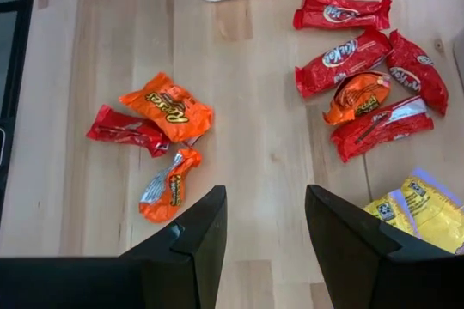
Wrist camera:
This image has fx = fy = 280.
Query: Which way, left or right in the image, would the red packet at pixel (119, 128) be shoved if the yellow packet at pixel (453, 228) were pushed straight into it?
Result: Left
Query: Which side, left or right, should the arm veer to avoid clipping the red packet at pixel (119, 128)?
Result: Right
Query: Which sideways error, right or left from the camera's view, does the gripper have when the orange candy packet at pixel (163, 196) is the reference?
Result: Right
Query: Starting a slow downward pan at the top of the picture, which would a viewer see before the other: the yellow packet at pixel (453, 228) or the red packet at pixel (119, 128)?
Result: The red packet
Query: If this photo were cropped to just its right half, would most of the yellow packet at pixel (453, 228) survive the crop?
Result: Yes
